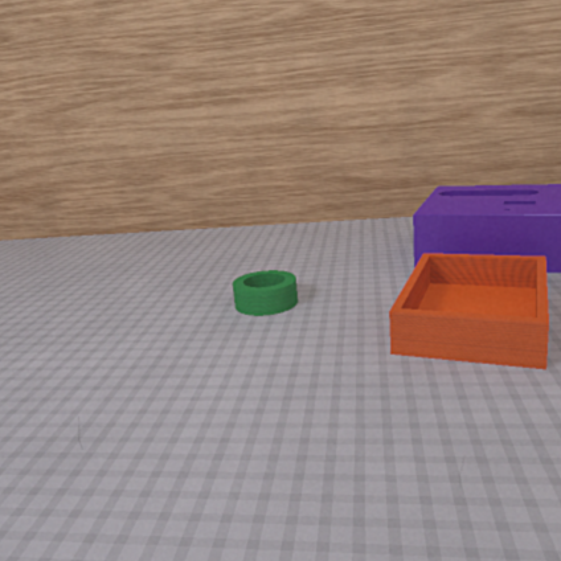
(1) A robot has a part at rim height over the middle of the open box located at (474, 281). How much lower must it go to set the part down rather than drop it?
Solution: roughly 2.2 cm
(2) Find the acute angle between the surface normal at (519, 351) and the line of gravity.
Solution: roughly 90°
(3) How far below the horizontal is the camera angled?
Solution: roughly 19°
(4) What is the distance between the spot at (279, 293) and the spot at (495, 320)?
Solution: roughly 15.6 cm
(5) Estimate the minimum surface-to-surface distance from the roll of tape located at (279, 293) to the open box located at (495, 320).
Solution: roughly 8.5 cm
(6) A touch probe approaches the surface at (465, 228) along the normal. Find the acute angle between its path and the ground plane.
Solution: roughly 0°
